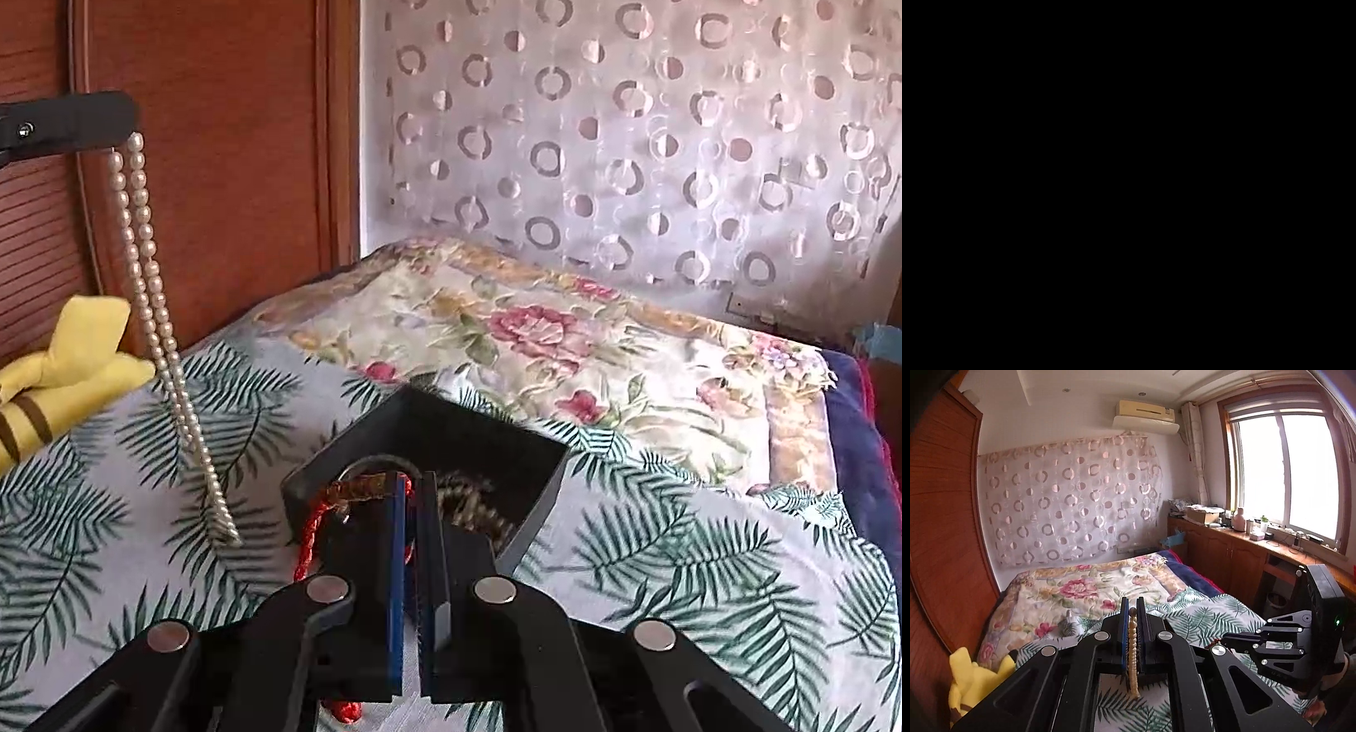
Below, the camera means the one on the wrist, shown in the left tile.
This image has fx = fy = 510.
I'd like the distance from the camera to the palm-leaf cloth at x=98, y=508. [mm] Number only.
300
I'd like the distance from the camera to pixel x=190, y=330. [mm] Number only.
1052
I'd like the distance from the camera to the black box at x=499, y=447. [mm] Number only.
332
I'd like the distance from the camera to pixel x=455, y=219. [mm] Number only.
2251
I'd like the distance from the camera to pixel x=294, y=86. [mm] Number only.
1109
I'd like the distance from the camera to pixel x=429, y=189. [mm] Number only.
2233
